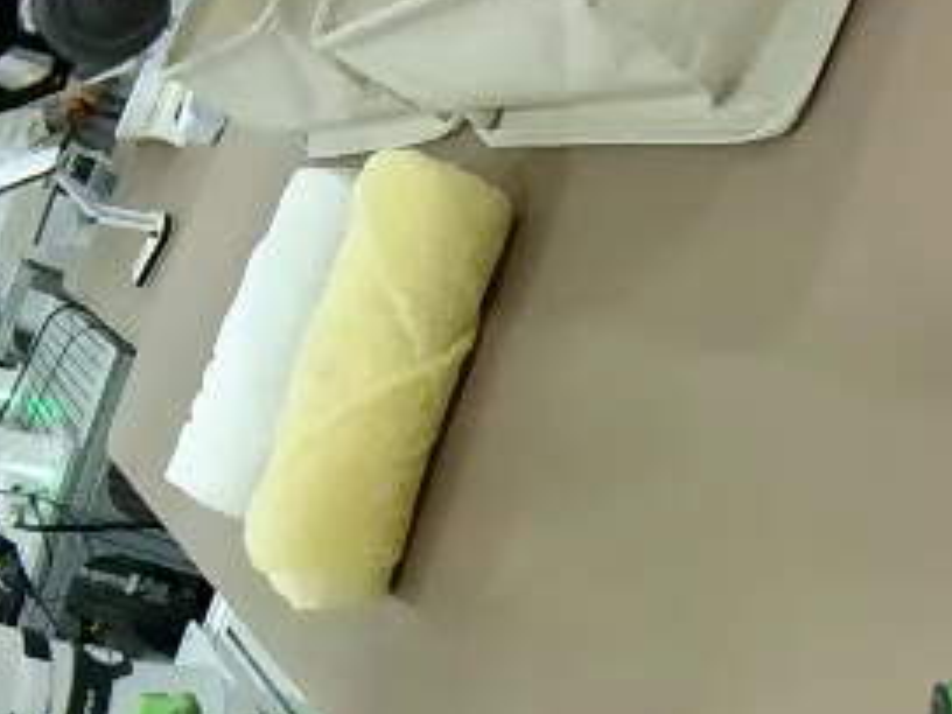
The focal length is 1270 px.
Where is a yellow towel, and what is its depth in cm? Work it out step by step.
Location: (397, 316)
Edge pixels: (297, 606), (447, 165)
Size in pixels = sqrt((447 - 297)**2 + (606 - 165)**2) = 466 px
True size ~ 22.1 cm
Depth = focal length * true size / size in pixels = 1270 * 22.1 / 466 = 60.2 cm
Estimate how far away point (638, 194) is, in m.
0.553
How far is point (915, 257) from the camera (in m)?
0.406
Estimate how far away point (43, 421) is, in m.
2.295
